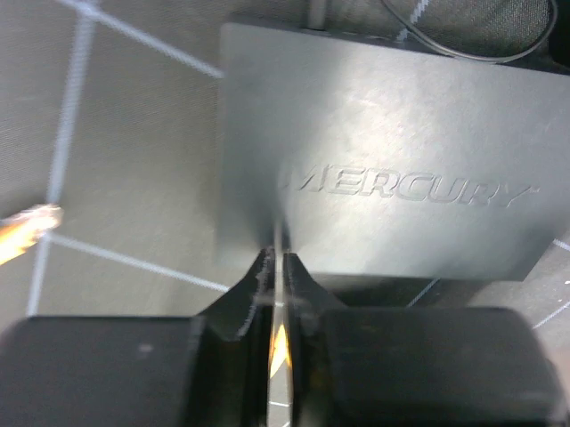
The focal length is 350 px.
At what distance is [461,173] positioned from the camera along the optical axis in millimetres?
137

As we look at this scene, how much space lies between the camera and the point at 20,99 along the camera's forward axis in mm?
132

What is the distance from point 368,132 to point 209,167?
7.1cm

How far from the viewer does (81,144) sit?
14.5 cm

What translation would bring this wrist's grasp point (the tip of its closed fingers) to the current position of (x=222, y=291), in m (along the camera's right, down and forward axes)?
(-0.033, 0.026, 0.052)

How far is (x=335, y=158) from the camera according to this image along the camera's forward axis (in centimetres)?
12.8

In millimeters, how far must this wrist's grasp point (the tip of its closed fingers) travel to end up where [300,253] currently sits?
10

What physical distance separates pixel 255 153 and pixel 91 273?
0.404ft

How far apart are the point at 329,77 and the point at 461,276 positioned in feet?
0.386

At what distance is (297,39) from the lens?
0.106m

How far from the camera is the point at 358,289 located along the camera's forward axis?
210 millimetres

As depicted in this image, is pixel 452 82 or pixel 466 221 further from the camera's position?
pixel 466 221

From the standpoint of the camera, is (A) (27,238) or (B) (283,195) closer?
(B) (283,195)

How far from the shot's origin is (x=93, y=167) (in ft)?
0.495

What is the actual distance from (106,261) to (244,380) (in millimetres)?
155

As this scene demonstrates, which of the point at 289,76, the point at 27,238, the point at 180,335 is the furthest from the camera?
the point at 27,238

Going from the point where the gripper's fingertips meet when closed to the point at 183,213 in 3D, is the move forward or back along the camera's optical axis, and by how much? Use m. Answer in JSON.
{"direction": "forward", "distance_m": 0.019}

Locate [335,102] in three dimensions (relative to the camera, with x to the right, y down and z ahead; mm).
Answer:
(17, -38, 117)

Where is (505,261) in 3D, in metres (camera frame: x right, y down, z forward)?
(0.105, 0.022, 0.166)

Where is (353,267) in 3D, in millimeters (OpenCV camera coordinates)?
(31, 24, 160)

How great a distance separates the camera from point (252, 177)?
130 mm

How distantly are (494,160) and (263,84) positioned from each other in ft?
0.308

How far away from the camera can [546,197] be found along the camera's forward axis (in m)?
0.146

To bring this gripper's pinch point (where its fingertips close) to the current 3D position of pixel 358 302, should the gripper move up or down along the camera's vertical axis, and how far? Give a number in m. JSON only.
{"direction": "down", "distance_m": 0.036}

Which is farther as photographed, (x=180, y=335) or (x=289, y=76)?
(x=289, y=76)

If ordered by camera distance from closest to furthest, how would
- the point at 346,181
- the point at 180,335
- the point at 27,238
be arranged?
the point at 180,335 < the point at 346,181 < the point at 27,238

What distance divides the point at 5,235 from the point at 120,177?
6.1 centimetres
